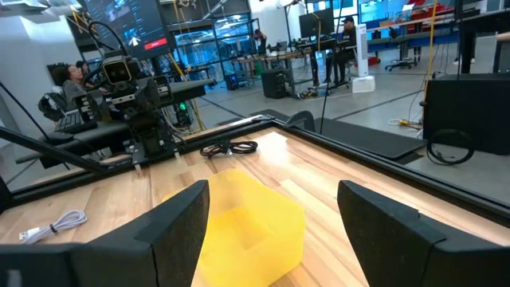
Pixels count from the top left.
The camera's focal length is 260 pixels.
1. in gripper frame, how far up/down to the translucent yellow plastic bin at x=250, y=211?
19.1 cm down
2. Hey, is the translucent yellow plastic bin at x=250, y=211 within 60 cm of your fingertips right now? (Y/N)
Y
